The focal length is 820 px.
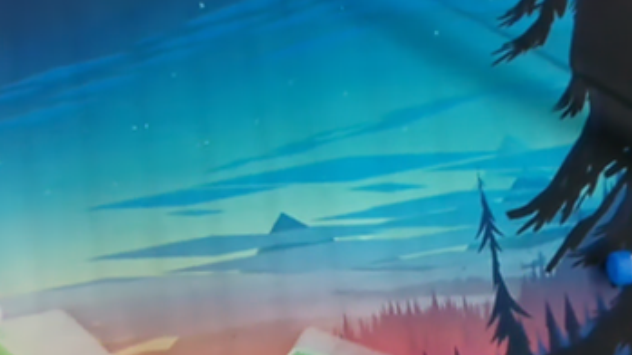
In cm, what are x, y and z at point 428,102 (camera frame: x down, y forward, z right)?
(-5.1, 55.4, 7.6)

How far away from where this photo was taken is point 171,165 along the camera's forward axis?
0.56 meters

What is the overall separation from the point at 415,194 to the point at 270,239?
10.3 cm

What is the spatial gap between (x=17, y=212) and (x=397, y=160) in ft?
0.86

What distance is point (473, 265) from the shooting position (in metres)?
0.55

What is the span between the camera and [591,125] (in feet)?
1.79

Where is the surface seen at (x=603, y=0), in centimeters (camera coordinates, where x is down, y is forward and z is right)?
(-11.8, 55.5, 19.3)

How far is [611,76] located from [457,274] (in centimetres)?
16.7

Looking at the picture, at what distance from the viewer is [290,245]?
552 millimetres

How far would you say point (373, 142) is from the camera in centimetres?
55.4

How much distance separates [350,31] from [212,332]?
8.83 inches

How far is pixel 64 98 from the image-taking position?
56.1 centimetres

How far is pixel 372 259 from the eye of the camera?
21.65 inches

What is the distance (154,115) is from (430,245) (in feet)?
0.68

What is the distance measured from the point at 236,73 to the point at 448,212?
0.565 feet

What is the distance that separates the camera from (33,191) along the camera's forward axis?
55.8 centimetres

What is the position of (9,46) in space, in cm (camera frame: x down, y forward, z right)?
(-9.0, 56.4, -21.0)

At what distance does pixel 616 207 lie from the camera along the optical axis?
547 mm
